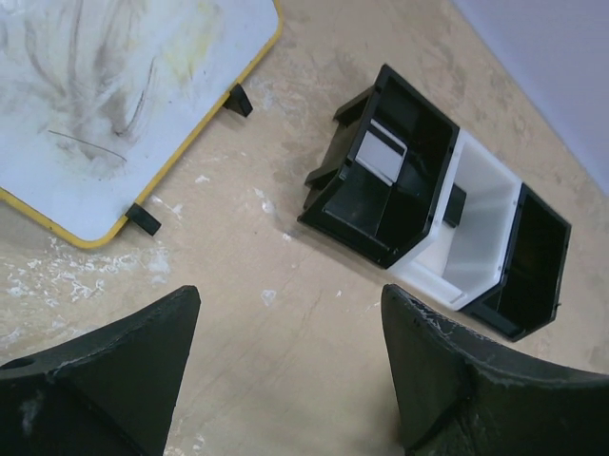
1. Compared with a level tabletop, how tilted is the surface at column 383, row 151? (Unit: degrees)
5
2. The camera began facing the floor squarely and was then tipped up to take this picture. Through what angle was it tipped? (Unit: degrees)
28
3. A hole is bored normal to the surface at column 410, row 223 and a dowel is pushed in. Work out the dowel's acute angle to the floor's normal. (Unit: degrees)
89
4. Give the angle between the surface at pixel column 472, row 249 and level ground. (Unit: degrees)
89
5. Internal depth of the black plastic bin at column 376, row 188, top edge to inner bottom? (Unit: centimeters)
7.6
